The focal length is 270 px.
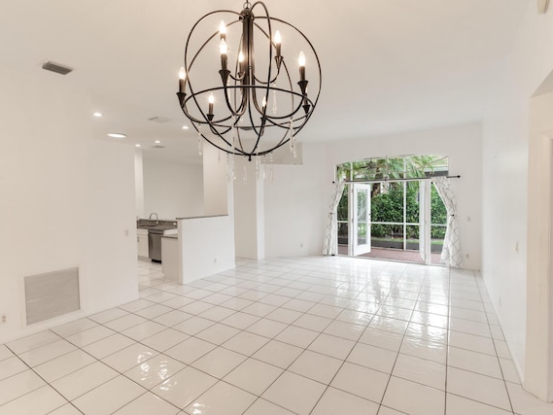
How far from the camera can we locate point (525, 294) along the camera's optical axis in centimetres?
224

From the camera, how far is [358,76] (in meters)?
3.46

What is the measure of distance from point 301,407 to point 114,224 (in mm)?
3450

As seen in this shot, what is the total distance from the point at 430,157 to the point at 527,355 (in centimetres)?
517

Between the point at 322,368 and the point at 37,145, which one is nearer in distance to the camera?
the point at 322,368

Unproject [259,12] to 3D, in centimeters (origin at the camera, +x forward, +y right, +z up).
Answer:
(226, -14, 161)

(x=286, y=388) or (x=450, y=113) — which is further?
(x=450, y=113)

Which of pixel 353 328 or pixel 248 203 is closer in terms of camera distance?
pixel 353 328

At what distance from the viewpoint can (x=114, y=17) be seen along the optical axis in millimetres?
2307

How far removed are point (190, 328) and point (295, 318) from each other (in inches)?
52.7

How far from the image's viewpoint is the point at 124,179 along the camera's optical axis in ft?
13.5

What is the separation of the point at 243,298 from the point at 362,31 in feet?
12.4

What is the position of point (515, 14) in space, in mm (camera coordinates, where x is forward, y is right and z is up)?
(2315, 2016, 1630)

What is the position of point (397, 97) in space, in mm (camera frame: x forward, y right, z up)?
(4219, 1854, 1687)

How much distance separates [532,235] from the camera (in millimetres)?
2160

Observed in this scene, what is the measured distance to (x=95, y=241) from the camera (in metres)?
3.80

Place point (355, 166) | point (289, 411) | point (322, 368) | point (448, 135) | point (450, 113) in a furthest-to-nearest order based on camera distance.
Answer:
point (355, 166)
point (448, 135)
point (450, 113)
point (322, 368)
point (289, 411)

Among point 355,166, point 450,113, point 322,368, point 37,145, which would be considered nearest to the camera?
point 322,368

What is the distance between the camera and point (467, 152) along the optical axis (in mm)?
5835

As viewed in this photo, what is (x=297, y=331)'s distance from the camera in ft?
10.6

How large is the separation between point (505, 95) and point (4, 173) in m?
5.64

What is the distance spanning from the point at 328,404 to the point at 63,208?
12.2 feet

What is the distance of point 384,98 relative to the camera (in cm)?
425
